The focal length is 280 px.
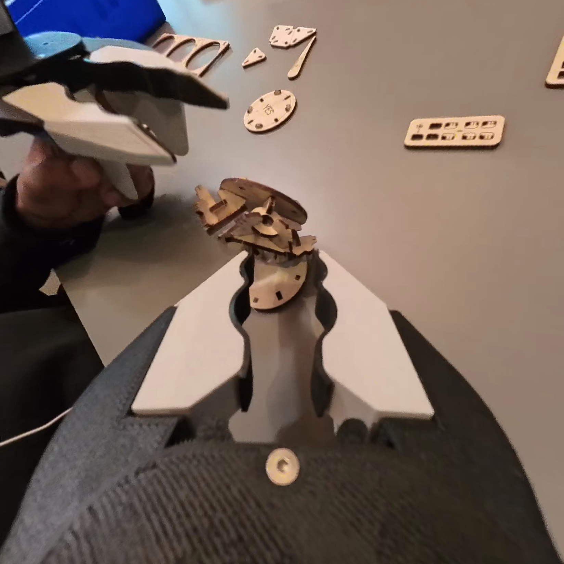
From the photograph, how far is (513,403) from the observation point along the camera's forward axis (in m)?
0.118

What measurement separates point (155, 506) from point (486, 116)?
0.795 ft

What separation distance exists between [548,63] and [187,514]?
0.290 meters

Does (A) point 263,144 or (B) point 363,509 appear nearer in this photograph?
(B) point 363,509

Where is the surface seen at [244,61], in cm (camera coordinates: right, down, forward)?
(-4.2, -25.2, 30.8)

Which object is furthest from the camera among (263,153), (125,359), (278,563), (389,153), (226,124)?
(226,124)

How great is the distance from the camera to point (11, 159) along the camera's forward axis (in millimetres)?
459

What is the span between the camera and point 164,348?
79 millimetres

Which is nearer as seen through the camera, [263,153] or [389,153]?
[389,153]

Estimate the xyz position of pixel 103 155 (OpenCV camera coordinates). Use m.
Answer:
(-0.089, -0.064, 0.138)

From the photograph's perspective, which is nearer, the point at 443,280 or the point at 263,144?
the point at 443,280

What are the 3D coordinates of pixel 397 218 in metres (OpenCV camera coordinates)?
(0.072, -0.040, 0.170)

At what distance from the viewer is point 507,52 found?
0.188 metres

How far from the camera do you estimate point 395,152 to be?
0.190 m

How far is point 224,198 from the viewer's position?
14.9 centimetres

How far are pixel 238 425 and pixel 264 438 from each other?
0.056ft

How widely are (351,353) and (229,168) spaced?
0.726 feet

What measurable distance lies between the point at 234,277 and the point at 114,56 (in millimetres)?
166

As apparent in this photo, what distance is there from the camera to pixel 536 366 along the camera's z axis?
0.119m

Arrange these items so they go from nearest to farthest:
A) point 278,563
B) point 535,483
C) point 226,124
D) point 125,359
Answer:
point 278,563, point 125,359, point 535,483, point 226,124

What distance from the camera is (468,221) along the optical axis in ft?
0.504

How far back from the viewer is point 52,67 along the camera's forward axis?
0.164 metres
